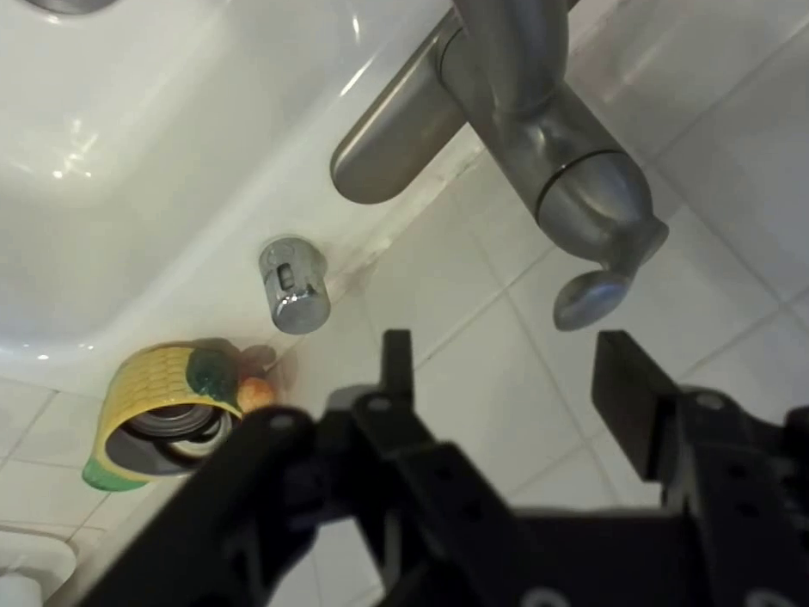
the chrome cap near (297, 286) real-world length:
7.6 cm
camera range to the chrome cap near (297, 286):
44.0 cm
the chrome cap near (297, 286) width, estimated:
4.3 cm
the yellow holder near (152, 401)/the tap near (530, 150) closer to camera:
The tap
